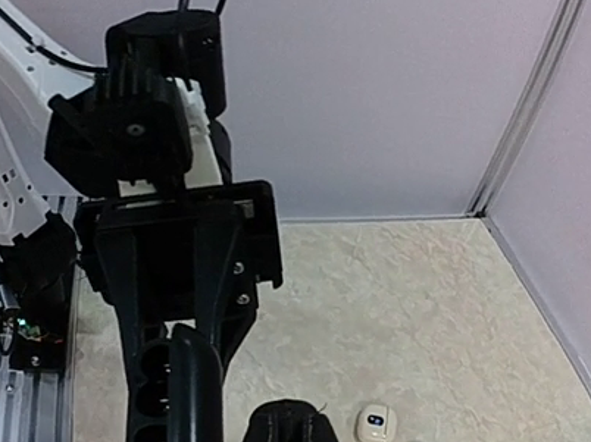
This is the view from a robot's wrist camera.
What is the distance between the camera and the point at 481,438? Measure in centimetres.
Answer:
57.3 cm or so.
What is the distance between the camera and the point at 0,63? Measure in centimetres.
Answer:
32.5 cm or so.
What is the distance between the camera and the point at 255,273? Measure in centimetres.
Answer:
25.7 cm or so.
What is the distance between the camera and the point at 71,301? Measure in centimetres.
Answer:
60.7 cm or so.
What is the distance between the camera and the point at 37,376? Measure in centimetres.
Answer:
51.8 cm or so.
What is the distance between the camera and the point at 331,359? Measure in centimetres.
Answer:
63.1 cm or so.
